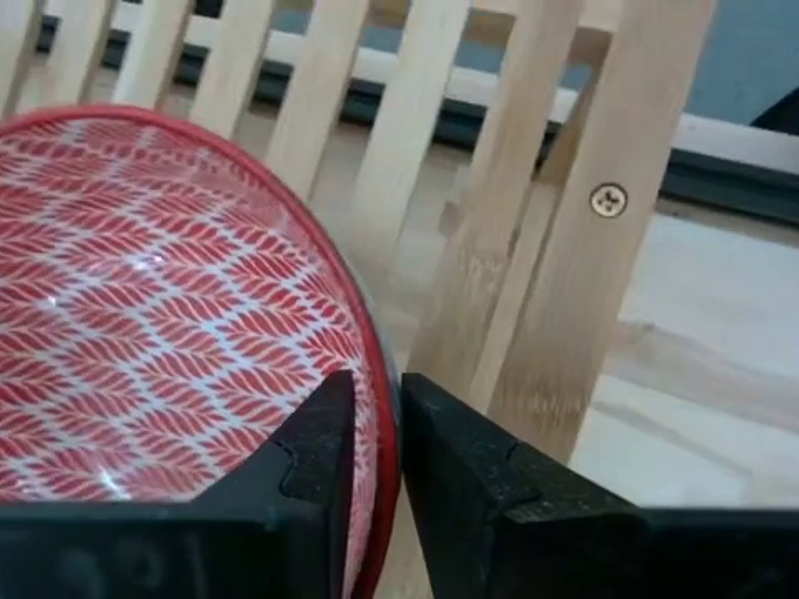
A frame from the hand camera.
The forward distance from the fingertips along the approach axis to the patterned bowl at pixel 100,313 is 0.04 metres.
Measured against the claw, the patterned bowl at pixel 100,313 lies left.
